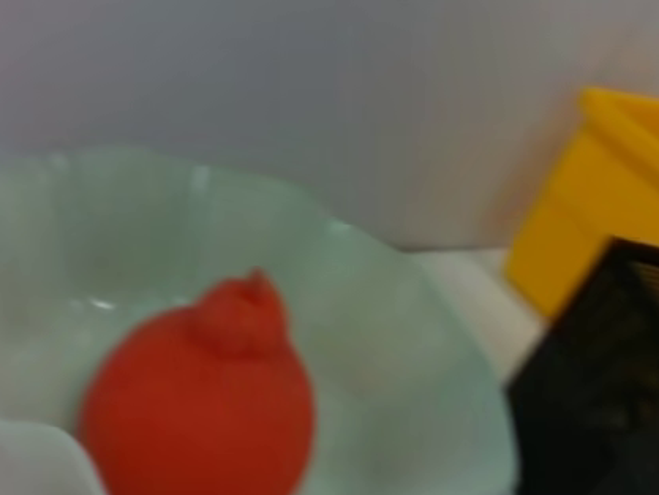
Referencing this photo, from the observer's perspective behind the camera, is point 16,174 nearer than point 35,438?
No

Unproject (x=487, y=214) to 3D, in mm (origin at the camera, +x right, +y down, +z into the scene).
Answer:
(93, -19, 569)

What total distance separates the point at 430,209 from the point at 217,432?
0.261 meters

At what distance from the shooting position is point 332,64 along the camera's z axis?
420mm

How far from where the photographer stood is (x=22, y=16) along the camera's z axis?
1.089 ft

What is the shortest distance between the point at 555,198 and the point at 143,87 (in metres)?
0.263

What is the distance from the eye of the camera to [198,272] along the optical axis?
1.354 ft

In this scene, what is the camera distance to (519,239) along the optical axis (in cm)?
57.1

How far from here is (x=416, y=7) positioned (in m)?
0.426

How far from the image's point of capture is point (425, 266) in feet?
1.784

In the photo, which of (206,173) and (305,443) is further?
(206,173)

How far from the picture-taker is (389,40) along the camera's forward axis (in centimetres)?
43.0

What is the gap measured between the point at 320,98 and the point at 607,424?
0.184 m

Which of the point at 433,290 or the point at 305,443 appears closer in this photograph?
the point at 305,443

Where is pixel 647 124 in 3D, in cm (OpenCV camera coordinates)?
(17.9, -6.9, 55.3)

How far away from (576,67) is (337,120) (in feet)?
0.505

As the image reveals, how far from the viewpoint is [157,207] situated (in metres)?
0.401

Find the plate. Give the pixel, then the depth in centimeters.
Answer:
(408, 397), 38.3 centimeters
